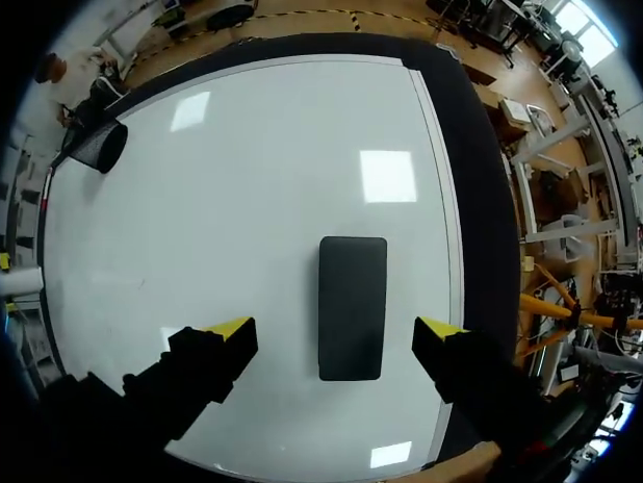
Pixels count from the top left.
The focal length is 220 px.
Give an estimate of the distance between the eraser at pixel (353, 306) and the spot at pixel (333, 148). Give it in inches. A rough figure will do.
My estimate is 6 inches.

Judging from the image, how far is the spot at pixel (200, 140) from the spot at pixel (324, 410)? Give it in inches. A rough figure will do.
The distance is about 12 inches.

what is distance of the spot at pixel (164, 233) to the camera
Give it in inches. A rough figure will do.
Roughly 7 inches from the viewpoint.

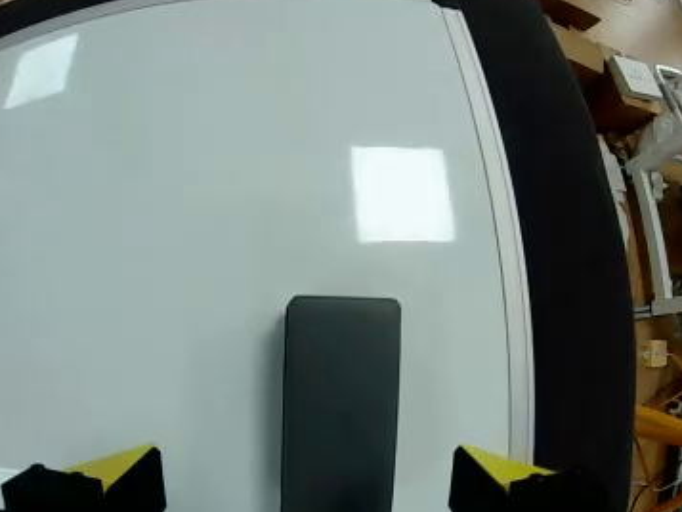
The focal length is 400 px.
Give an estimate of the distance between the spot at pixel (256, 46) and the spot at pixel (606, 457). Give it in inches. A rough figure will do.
My estimate is 14 inches.

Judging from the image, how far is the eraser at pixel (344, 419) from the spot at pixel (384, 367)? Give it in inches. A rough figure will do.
The distance is about 1 inch.

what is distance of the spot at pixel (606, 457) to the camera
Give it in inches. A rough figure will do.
Roughly 8 inches from the viewpoint.

